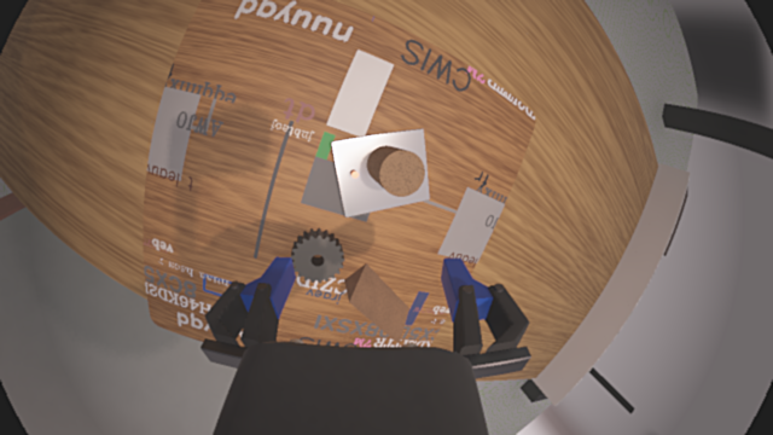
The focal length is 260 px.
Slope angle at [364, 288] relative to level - 53 degrees
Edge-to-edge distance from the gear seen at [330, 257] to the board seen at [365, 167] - 2.3 cm
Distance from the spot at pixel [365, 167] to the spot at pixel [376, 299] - 14.6 cm
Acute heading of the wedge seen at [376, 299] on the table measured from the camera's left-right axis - 55 degrees
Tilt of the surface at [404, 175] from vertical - 90 degrees
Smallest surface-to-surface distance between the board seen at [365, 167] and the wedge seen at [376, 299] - 6.2 cm
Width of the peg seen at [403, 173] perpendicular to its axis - 3.8 cm
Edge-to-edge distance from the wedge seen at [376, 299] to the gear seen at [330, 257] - 2.0 cm
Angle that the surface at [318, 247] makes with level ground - 0 degrees
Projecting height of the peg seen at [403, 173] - 5.2 cm
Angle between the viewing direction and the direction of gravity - 25 degrees
